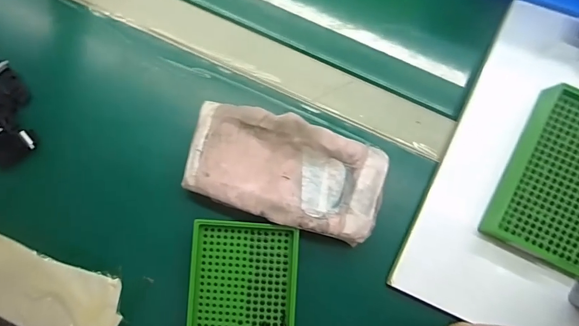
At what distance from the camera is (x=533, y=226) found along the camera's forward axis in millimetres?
361

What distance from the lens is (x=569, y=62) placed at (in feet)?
1.284

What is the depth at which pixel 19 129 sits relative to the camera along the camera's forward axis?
1.111 feet

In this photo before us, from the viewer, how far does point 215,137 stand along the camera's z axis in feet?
1.108

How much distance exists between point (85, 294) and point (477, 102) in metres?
0.393

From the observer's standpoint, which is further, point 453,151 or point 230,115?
point 453,151

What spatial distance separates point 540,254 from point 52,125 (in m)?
0.443

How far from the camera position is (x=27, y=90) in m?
0.353

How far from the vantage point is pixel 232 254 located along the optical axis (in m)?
0.345

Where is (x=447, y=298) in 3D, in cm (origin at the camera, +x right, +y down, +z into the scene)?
(13.4, 11.9, 36.7)

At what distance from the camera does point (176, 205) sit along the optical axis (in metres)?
0.356

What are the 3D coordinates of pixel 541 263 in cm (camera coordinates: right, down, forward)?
(20.7, 8.5, 36.3)

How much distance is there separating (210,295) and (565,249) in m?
0.298

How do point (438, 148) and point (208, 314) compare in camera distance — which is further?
point (438, 148)

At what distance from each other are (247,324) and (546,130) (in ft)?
0.993

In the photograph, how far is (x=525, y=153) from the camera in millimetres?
369

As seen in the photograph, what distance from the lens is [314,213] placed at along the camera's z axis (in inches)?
13.27

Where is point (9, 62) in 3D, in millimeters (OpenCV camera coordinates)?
(-266, -95, 349)

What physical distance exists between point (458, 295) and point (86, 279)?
1.084 feet

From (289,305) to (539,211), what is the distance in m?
0.223

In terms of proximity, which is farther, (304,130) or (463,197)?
(463,197)
